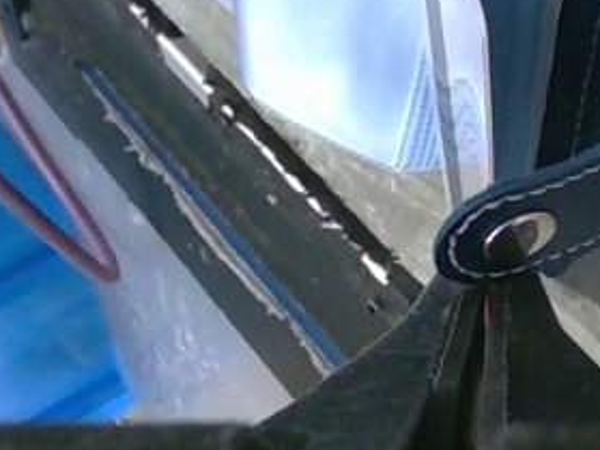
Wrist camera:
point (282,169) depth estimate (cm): 26.7
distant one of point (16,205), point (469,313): point (16,205)
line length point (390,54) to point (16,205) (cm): 24.7
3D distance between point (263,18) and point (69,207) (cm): 35.1
